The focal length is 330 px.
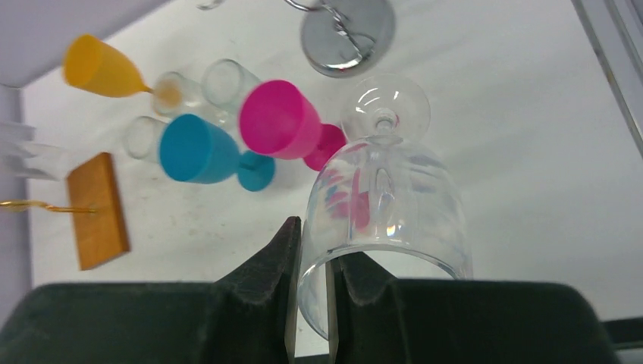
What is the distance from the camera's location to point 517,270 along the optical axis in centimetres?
39.7

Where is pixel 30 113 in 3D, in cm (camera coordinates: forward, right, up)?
(80.1, -71.1, 16.8)

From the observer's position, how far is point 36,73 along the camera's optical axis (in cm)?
79.5

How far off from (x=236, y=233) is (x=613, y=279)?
1.645 feet

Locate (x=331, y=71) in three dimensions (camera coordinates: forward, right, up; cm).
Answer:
(50.8, 2.0, 17.0)

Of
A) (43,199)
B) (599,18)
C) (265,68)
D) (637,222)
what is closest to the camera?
(637,222)

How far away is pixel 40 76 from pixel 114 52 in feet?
1.60

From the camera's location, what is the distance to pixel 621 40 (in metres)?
0.38

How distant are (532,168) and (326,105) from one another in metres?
0.29

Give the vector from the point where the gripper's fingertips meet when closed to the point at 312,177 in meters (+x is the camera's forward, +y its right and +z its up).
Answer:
(0.360, -0.007, 0.024)

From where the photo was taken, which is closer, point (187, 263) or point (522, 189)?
point (522, 189)

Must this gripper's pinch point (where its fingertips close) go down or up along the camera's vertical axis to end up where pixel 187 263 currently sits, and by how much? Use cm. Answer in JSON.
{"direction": "down", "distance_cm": 12.7}

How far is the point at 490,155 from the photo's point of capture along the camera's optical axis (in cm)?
42.2

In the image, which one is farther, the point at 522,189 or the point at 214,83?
the point at 214,83

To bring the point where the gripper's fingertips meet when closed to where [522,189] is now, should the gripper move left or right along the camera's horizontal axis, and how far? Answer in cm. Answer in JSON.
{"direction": "right", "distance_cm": 25.5}

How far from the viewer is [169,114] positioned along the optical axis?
48.7 cm

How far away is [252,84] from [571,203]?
16.95 inches

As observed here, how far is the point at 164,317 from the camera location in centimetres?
3.1

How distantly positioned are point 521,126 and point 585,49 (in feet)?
0.38

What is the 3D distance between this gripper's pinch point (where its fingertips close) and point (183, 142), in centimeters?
33.8

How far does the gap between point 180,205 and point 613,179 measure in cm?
63.5

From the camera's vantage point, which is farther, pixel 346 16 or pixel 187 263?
pixel 187 263

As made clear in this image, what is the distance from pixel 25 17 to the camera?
0.64 metres

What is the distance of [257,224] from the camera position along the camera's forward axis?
0.54m

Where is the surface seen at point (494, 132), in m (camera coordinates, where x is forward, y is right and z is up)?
(0.423, 0.226, 0.064)

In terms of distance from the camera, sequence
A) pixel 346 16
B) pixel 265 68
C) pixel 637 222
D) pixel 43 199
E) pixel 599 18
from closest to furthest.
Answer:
1. pixel 637 222
2. pixel 599 18
3. pixel 346 16
4. pixel 265 68
5. pixel 43 199

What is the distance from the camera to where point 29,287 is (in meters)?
0.73
